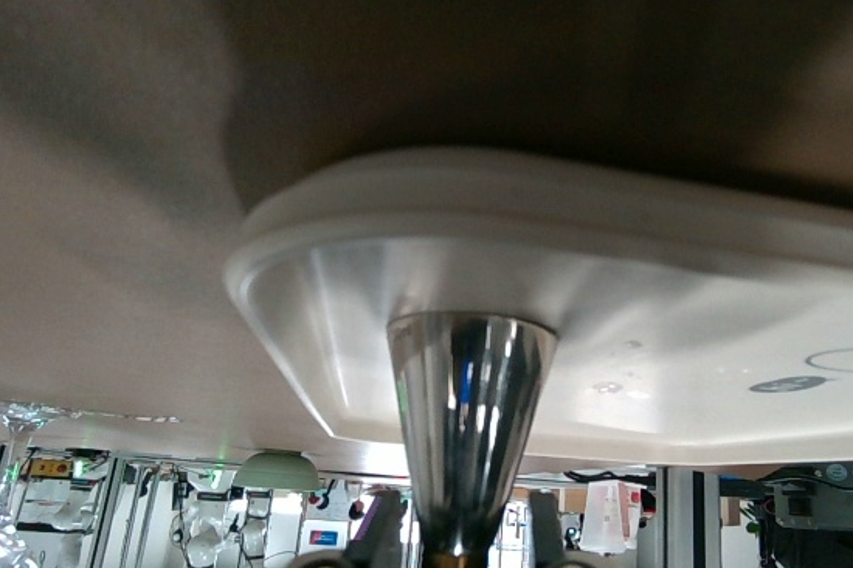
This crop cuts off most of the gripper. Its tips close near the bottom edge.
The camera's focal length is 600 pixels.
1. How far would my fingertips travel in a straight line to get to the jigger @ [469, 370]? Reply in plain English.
About 2.7 inches from the jigger @ [469, 370].
